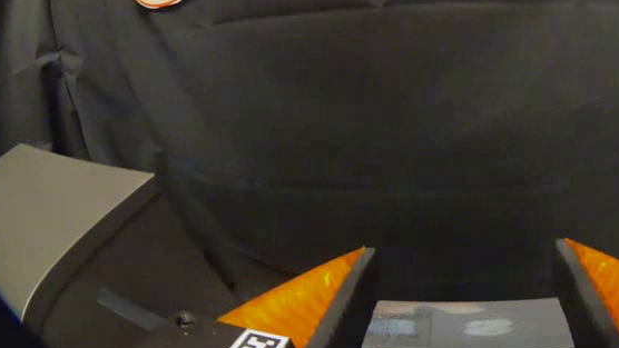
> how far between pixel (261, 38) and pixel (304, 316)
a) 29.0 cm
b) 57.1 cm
b) 57.1 cm
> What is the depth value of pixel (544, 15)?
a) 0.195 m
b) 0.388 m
b) 0.388 m
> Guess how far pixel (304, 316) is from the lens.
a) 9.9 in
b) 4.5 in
b) 4.5 in
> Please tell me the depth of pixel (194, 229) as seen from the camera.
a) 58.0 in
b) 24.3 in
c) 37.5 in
c) 37.5 in
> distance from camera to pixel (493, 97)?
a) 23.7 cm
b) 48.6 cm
b) 48.6 cm
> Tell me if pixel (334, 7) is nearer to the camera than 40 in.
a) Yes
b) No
a) Yes
